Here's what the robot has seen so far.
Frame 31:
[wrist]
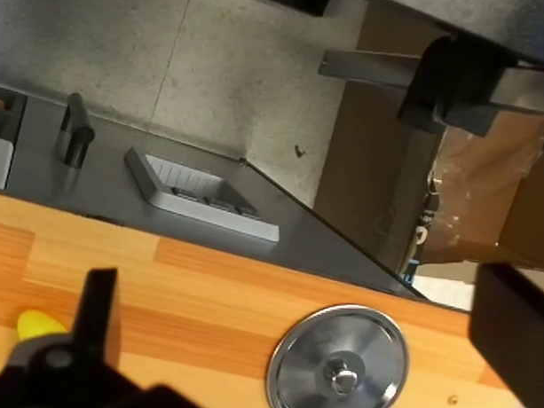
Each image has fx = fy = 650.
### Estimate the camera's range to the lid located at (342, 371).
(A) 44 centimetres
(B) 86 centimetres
A

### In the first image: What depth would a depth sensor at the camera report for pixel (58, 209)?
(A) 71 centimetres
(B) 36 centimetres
B

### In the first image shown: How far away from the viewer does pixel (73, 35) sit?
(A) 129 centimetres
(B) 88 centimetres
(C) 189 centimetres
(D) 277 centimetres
B

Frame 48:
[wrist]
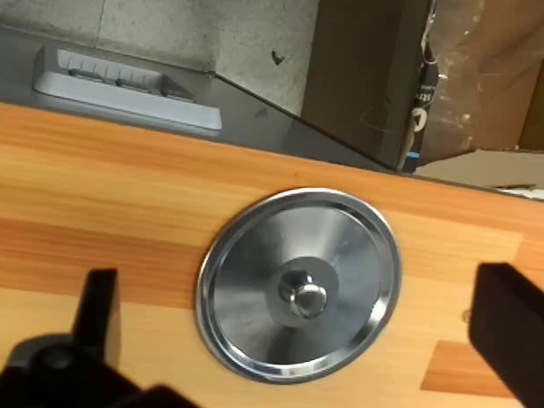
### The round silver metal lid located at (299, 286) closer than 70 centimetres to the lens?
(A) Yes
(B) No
A

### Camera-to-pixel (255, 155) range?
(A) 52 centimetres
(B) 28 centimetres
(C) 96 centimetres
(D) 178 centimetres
B

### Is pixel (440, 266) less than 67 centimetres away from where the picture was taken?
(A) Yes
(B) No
A

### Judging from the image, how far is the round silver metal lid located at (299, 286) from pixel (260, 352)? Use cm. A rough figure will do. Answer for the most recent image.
4 centimetres

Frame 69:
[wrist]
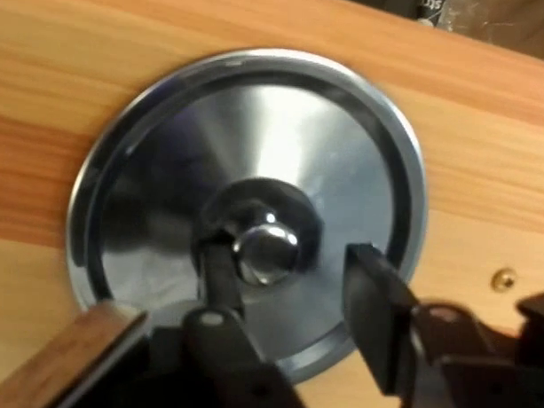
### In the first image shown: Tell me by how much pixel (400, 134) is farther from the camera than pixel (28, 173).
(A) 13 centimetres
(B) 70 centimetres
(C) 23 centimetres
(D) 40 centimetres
D

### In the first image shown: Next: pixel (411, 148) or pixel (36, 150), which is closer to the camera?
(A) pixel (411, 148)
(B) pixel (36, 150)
B

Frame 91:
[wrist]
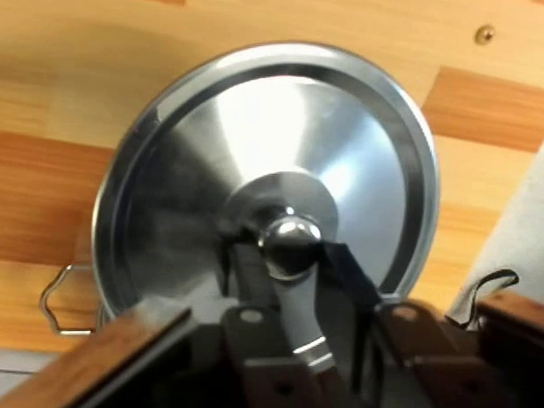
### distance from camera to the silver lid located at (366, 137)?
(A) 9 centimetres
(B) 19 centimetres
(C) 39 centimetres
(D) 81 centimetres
B

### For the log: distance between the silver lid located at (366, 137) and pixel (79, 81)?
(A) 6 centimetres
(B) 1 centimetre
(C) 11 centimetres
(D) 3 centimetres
C

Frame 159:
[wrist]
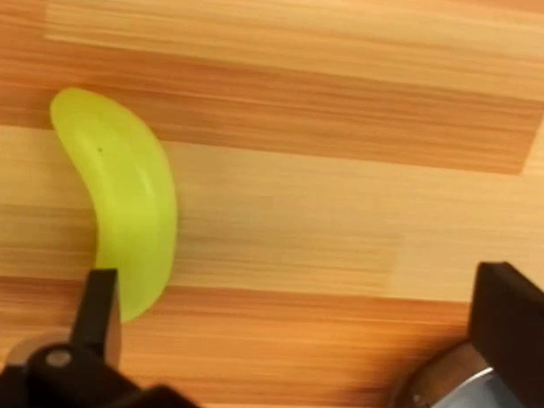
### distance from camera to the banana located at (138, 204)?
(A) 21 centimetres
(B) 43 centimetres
A

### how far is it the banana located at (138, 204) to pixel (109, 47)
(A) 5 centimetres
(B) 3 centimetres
A

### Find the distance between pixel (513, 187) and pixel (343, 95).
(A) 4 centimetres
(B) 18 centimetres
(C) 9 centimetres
C

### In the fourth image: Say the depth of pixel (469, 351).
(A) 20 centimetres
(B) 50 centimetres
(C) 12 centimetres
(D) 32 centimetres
C

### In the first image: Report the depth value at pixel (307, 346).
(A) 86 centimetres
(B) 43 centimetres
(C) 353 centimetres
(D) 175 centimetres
B

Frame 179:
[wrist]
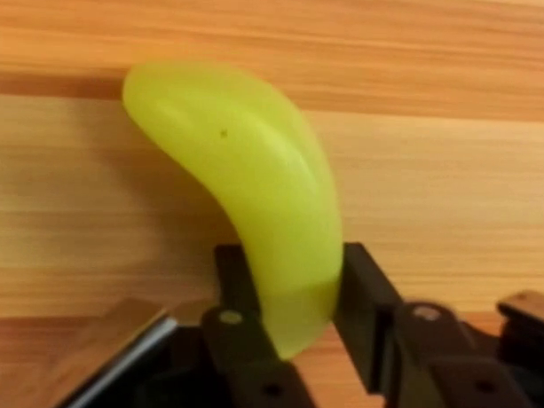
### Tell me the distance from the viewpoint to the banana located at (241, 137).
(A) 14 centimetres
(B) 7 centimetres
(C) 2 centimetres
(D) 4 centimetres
A

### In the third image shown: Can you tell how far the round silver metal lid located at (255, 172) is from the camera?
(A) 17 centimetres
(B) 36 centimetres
A

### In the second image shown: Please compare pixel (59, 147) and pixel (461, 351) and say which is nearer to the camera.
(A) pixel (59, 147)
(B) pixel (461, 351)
A

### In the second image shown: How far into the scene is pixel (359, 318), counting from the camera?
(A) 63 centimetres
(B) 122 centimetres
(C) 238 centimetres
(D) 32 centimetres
D

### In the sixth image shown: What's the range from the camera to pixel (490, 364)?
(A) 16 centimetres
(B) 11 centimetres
B

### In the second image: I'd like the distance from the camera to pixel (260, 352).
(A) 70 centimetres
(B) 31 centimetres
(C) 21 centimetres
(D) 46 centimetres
B

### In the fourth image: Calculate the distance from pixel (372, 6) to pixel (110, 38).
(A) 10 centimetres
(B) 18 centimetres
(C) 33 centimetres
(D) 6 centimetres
A

